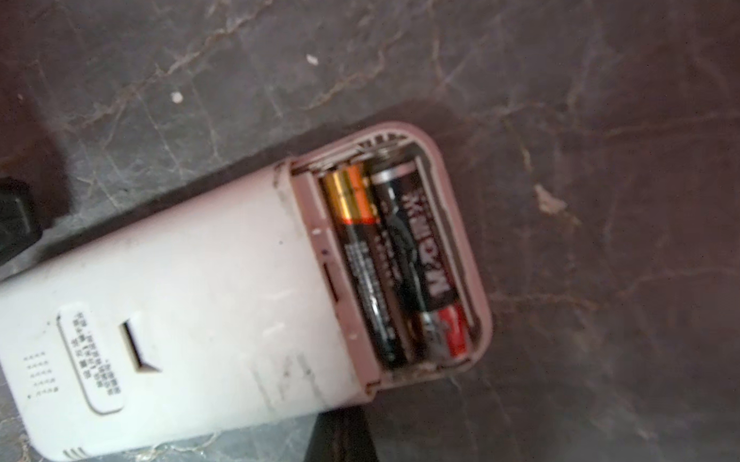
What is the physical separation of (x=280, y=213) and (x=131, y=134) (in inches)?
2.19

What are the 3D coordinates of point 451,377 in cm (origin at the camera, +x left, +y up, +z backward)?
(-2.0, -3.4, -9.5)

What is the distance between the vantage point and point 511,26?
78 millimetres

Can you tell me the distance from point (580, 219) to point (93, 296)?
11.8 centimetres

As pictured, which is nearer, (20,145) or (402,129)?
(402,129)

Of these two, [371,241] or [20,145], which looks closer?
[371,241]

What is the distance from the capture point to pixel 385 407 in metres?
0.099

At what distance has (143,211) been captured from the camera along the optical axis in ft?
0.320

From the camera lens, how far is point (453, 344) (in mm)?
80

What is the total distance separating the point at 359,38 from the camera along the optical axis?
0.270 feet

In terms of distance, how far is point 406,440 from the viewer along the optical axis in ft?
0.326

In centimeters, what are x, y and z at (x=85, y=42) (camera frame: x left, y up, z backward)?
(8.0, 4.9, -9.1)

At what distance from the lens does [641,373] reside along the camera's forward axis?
0.088 metres

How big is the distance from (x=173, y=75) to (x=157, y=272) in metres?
0.049

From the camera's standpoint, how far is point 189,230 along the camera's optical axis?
0.080m

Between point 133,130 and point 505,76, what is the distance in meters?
0.097

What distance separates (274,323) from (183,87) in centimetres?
6.2

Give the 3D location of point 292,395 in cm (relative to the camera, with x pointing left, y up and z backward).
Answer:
(1.8, -3.5, -8.3)

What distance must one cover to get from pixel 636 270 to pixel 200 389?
10.3 cm

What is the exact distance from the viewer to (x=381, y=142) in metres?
0.076
